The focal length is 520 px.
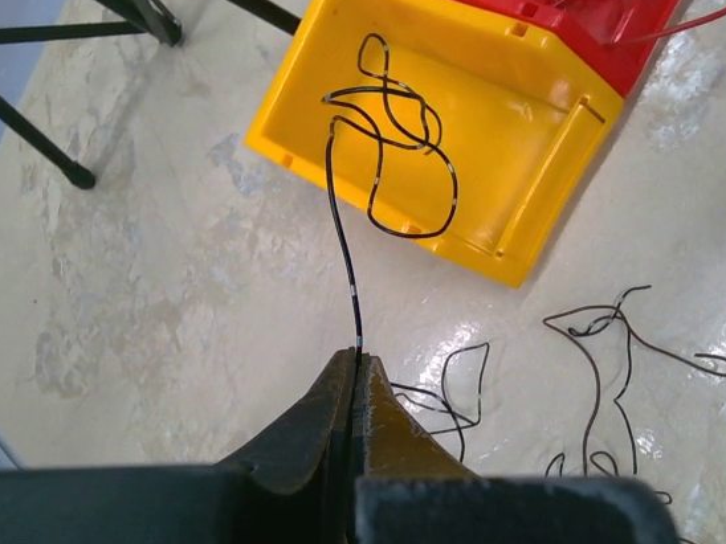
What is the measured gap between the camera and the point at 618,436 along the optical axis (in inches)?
11.58

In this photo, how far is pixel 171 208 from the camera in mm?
433

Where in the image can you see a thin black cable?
(346,261)

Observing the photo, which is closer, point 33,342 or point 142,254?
point 142,254

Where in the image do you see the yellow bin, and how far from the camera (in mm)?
[523,152], 321 mm

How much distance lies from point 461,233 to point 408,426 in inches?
10.05

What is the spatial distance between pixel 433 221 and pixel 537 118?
0.091 meters

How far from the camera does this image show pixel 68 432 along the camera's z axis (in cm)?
46.8

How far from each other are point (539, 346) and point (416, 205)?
121 mm

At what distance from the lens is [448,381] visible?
33.6 centimetres

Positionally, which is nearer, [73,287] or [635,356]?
[635,356]

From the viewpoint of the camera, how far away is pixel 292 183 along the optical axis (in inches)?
15.33

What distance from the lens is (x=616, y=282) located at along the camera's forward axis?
298 mm

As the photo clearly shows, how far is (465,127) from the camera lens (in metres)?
0.336

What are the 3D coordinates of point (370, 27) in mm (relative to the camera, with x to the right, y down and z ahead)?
(5, -157, 331)

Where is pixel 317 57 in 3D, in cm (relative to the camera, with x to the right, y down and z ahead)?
(-2.7, -13.0, 31.4)

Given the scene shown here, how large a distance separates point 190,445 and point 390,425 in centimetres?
37.2

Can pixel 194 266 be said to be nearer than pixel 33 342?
Yes

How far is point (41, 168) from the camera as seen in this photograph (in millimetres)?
499
